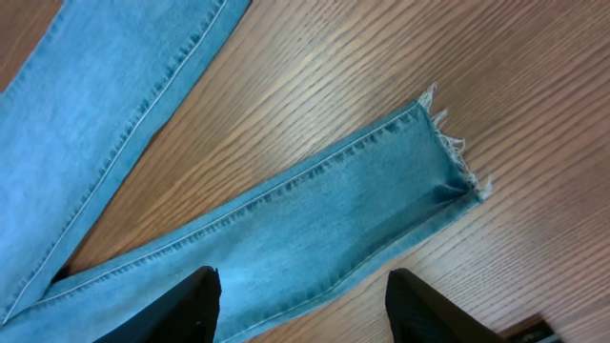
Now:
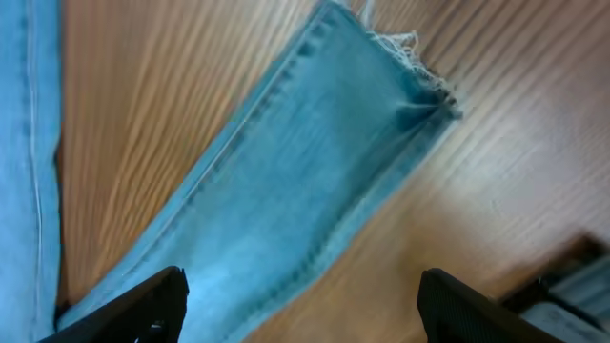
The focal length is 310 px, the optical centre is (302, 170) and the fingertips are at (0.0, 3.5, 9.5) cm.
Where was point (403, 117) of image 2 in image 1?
[438, 192]
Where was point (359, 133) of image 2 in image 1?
[404, 194]
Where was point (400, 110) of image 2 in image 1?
[438, 187]
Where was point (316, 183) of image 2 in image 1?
[359, 221]
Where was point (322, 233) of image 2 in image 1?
[349, 263]
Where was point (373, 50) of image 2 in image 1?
[434, 143]
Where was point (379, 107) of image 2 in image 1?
[425, 180]
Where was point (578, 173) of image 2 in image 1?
[544, 266]
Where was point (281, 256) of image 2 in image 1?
[303, 275]
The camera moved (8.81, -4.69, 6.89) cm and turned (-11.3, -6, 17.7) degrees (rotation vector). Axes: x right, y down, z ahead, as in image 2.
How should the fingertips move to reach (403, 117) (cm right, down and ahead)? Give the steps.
Same point in image 1: (438, 192)
Lens distortion: small
Without the rotation = (438, 192) rotated by (11.3, 6, -17.7) degrees = (472, 80)
Disparity in x = 472 − 403 = 69 px
Pixels from centre = 472 − 302 = 170 px
Depth = (focal length × move right − pixels from centre × move ahead) / disparity = (310 × 8.81 − 170 × 6.89) / 69 = (2731.1 − 1171.3) / 69 = 1559.8 / 69 = 22.6 cm
Right of the camera = (x − centre x) × depth / focal length = (403 − 302) × 22.6 / 310 = 7.4 cm
Down from the camera = (y − centre y) × depth / focal length = (117 − 170) × 22.6 / 310 = -3.9 cm
From the fingertips = (right, down, depth) − fingertips = (7.4, -3.9, 22.6) − (0.0, 3.5, 9.5) = (7.4, -7.4, 13.1) cm
Between the fingers? no
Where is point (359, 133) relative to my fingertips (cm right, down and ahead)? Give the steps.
Same point in image 1: (404, 194)
Lens distortion: small
Without the rotation = (404, 194) rotated by (11.3, 6, -17.7) degrees = (436, 94)
Disparity in x = 436 − 359 = 77 px
Pixels from centre = 436 − 302 = 134 px
Depth = (focal length × move right − pixels from centre × move ahead) / disparity = (310 × 8.81 − 134 × 6.89) / 77 = (2731.1 − 923.26) / 77 = 1807.84 / 77 = 23.5 cm
Right of the camera = (x − centre x) × depth / focal length = (359 − 302) × 23.5 / 310 = 4.3 cm
Down from the camera = (y − centre y) × depth / focal length = (133 − 170) × 23.5 / 310 = -2.8 cm
From the fingertips = (right, down, depth) − fingertips = (4.3, -2.8, 23.5) − (0.0, 3.5, 9.5) = (4.3, -6.3, 14.0) cm
Between the fingers? no
